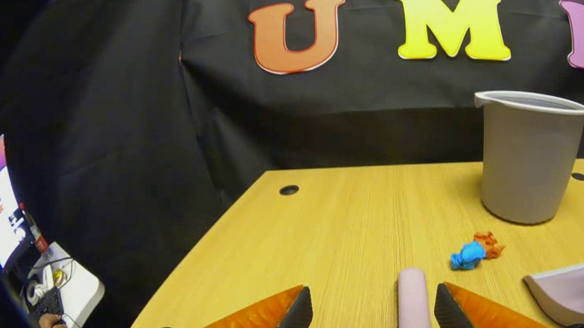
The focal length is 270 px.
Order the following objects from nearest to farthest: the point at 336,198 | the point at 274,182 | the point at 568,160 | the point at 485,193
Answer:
1. the point at 568,160
2. the point at 485,193
3. the point at 336,198
4. the point at 274,182

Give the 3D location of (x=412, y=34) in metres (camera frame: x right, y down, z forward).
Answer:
(0.296, -0.421, 0.577)

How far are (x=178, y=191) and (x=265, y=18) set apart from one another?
2.269 feet

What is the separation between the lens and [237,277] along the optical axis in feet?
1.215

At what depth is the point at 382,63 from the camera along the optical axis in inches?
24.59

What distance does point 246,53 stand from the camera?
0.758 meters

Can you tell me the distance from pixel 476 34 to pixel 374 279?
2.462 feet

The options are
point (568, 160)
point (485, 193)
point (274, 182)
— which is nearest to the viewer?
point (568, 160)

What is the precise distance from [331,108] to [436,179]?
1.167ft

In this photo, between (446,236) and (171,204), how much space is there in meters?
0.819

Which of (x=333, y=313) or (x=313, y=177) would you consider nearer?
(x=333, y=313)

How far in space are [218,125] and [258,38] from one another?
13.43 inches

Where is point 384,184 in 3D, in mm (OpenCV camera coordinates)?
(207, 52, 549)

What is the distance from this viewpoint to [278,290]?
330 mm

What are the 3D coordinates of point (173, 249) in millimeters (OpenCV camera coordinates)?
(-437, 311, 793)

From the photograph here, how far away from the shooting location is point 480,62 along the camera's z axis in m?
0.525

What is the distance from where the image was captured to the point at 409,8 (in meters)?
0.557

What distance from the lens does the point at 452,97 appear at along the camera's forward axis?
58.0cm

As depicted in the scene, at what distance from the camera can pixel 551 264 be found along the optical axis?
20.2cm

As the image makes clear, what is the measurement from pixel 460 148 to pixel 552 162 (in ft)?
1.241

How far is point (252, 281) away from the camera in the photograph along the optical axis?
35.6cm

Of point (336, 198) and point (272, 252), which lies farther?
point (336, 198)

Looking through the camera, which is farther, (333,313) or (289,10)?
(289,10)
